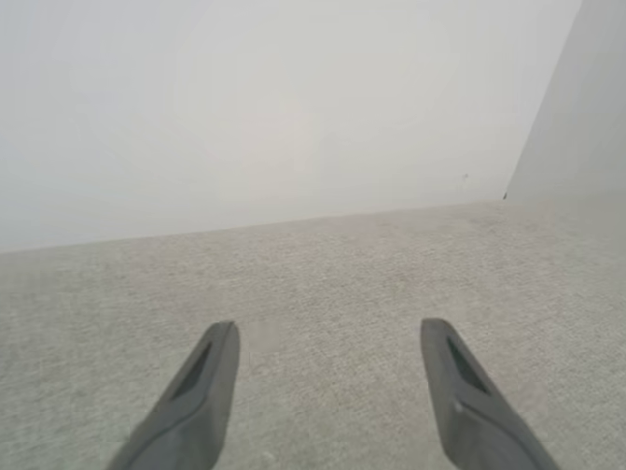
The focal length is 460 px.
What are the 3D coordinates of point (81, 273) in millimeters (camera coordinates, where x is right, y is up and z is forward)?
(-124, -21, 251)

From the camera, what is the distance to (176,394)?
8.2cm

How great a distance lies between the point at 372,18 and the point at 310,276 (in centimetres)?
31.4

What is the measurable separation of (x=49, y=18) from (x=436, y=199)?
472 millimetres

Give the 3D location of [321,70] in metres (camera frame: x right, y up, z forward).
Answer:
(0.009, 0.161, 0.461)

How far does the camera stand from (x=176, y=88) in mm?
408

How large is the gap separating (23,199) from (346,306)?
30.9 centimetres

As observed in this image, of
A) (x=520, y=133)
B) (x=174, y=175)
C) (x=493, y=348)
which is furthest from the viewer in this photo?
(x=520, y=133)

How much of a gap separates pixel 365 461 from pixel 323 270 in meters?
0.125

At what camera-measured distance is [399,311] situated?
0.783ft

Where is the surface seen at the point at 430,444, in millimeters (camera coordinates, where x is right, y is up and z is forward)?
(45, -80, 169)

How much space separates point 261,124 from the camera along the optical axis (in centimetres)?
46.0

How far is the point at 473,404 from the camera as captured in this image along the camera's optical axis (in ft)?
0.243

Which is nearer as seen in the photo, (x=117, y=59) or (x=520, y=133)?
(x=117, y=59)

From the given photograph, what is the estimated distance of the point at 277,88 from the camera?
0.449m

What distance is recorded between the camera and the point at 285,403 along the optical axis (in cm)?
18.0

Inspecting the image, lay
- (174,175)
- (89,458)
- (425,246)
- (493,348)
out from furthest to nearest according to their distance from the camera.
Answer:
(174,175) > (425,246) > (493,348) > (89,458)

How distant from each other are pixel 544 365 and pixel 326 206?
1.174 ft

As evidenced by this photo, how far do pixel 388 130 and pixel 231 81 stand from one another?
193 millimetres

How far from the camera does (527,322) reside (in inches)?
9.48

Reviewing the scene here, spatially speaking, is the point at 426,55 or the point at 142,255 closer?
the point at 142,255

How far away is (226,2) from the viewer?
394mm
